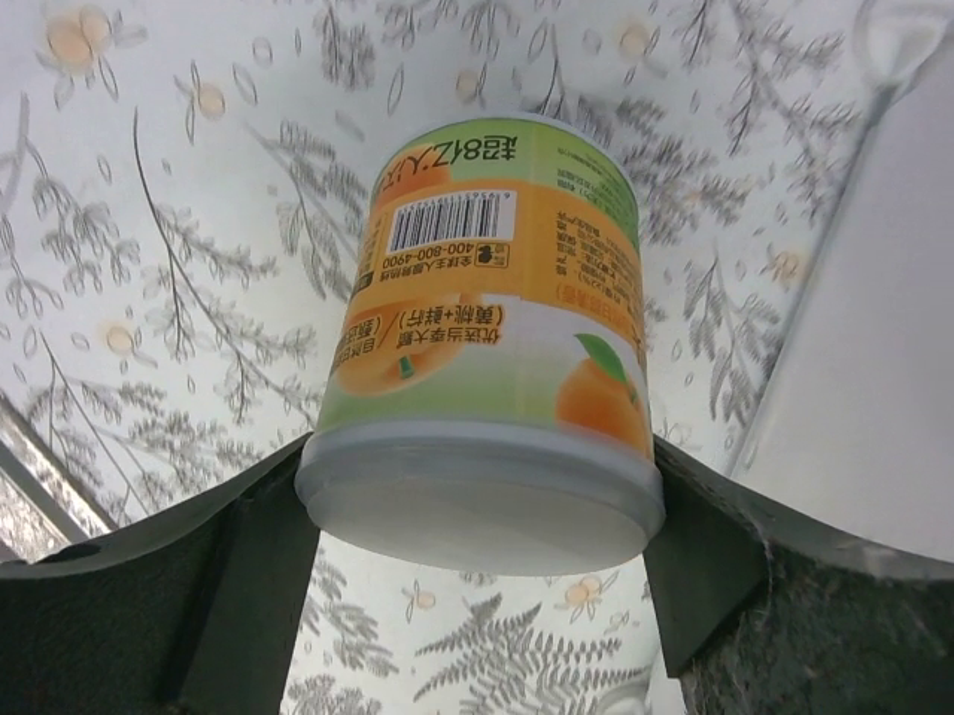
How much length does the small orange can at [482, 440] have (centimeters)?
The estimated length of the small orange can at [482, 440] is 10.2 centimeters.
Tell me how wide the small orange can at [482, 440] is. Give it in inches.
To fit around the small orange can at [482, 440], the fingers should spread 2.4 inches.
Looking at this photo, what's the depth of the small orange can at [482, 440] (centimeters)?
The distance from the camera to the small orange can at [482, 440] is 9.0 centimeters.
